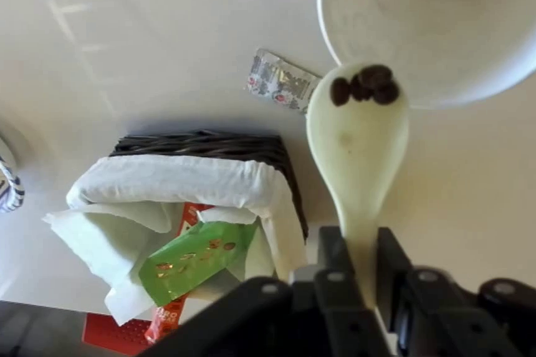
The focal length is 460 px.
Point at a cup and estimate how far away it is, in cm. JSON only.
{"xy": [449, 58], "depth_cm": 19.6}
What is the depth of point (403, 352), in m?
0.129
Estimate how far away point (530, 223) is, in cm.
37.5
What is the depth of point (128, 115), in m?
0.402
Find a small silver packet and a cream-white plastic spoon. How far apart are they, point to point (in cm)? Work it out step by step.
Small silver packet: at (280, 81), depth ≈ 33.3 cm
Cream-white plastic spoon: at (359, 142), depth ≈ 15.6 cm
Gap in the image plane ≈ 7.6 cm
Depth gap = 33.3 - 15.6 = 17.7 cm
Total distance = √(gap in the image plane² + depth gap²) = √(7.6² + 17.7²) = 19.3 cm
